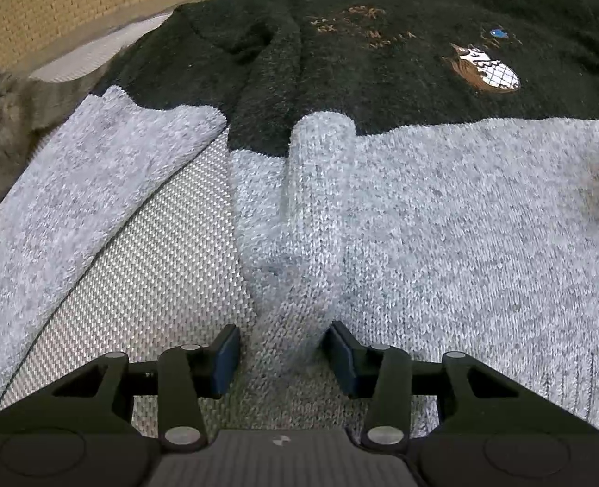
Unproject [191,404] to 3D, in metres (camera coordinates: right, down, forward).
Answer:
(-0.024, 0.036, 0.070)

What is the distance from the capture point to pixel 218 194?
0.189 meters

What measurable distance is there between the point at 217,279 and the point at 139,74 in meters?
0.187

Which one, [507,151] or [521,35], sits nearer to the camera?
[507,151]

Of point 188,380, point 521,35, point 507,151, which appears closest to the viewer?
point 188,380

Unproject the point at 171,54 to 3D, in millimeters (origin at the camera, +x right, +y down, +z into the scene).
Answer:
(-106, -159, 246)

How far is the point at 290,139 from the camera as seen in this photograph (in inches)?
7.14

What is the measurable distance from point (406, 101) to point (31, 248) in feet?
0.842

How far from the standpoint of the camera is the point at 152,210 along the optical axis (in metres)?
0.187

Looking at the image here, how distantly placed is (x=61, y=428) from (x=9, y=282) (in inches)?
6.57

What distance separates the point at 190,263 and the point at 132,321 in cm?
4.1

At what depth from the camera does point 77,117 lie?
218 millimetres

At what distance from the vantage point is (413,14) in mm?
276

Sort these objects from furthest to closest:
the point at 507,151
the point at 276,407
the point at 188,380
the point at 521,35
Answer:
the point at 521,35, the point at 507,151, the point at 276,407, the point at 188,380

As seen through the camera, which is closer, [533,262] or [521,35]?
[533,262]

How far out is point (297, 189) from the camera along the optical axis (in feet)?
0.505

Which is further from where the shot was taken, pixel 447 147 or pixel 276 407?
pixel 447 147

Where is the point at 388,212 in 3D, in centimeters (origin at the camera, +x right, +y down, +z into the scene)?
(4.4, -1.5, 16.8)

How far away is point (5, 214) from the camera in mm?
183

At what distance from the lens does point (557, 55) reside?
0.800 ft

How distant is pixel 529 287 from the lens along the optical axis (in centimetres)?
14.3

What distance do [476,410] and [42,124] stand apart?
1.090ft

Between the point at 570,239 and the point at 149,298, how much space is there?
0.227 m
